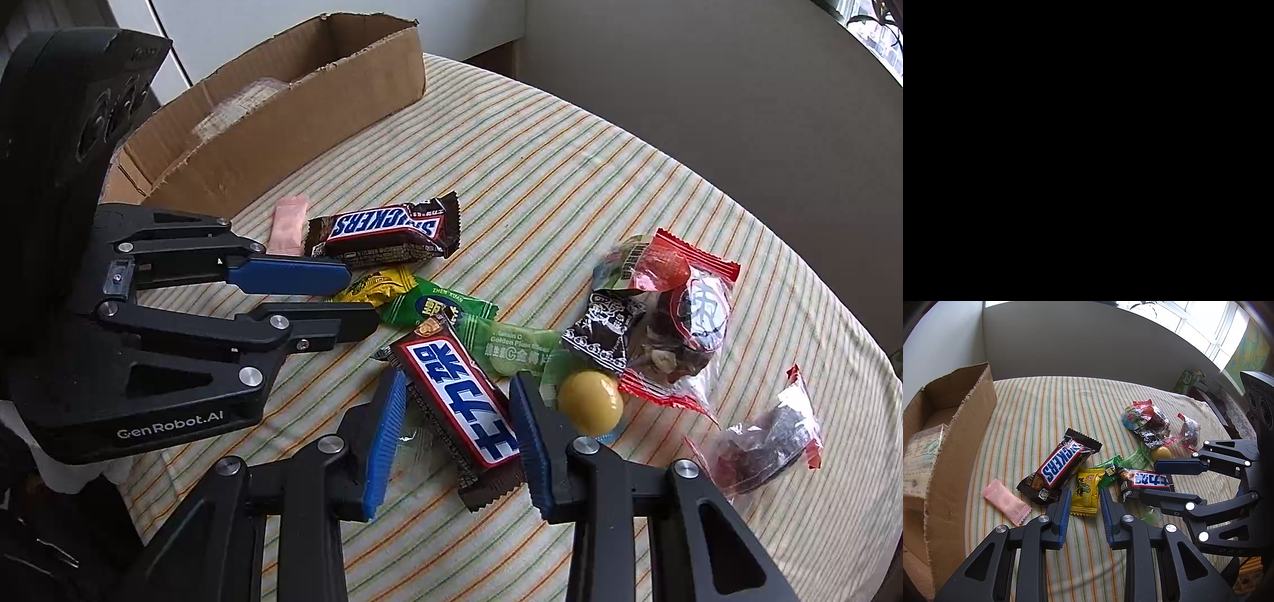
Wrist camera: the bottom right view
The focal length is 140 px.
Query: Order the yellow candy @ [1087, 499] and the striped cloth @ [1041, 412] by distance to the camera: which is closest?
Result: Looks like the yellow candy.
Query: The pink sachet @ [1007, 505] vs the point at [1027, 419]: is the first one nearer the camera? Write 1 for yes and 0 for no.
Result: 1
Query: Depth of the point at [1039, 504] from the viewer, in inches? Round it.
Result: Roughly 5 in.
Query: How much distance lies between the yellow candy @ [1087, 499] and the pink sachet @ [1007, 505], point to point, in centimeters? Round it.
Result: They're about 7 cm apart.
